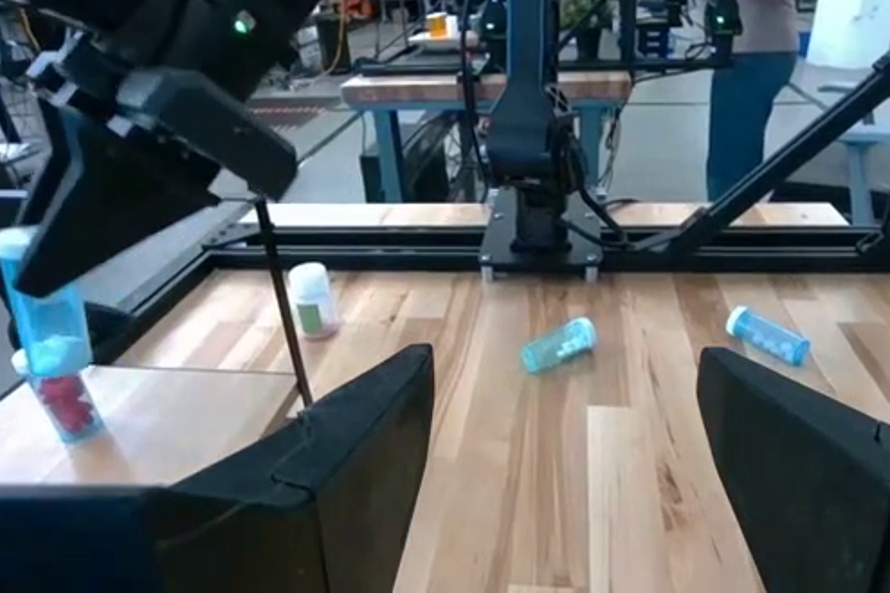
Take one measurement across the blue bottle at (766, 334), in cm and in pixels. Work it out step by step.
True size ≈ 6.3 cm
Edge pixels: (731, 317), (805, 354)
Apparent size = √((805 − 731)² + (354 − 317)²) = 83 px
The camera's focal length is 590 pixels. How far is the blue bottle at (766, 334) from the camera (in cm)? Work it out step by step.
Distance from the camera = focal length × true size / apparent size = 590 × 6.3 / 83 = 44.8 cm
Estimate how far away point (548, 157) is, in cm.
54.2
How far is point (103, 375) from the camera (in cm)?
41.0
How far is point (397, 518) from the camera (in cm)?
8.4
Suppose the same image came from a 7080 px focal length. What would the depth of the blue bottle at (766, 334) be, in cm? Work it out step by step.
Distance from the camera = focal length × true size / apparent size = 7080 × 6.3 / 83 = 537.4 cm
